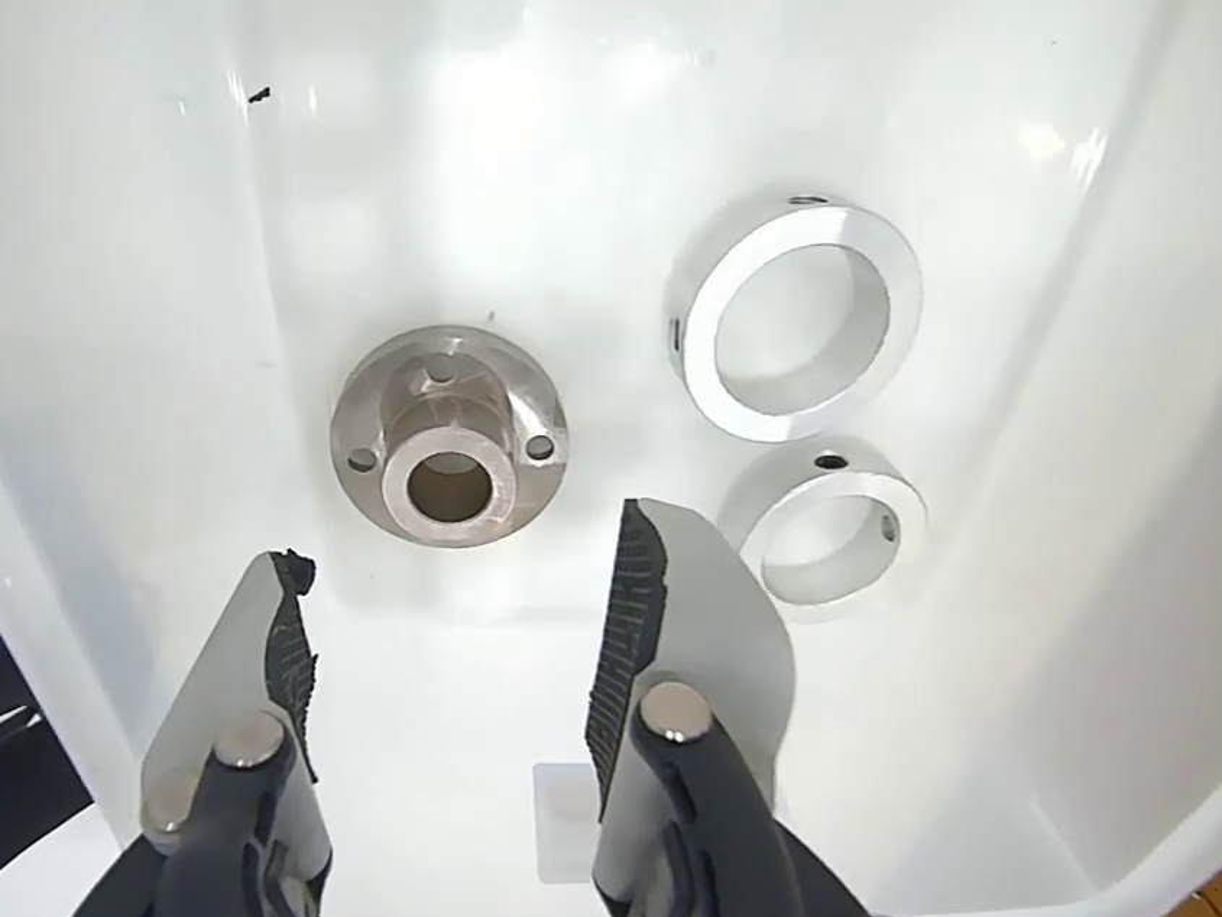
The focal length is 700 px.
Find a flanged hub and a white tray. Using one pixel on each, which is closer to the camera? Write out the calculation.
Flanged hub: pixel (447, 438), depth ≈ 14.9 cm
White tray: pixel (1211, 693), depth ≈ 17.2 cm
Comparison: 14.9 < 17.2
Answer: flanged hub
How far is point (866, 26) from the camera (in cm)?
12.1
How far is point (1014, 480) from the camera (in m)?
0.184
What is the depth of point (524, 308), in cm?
15.2
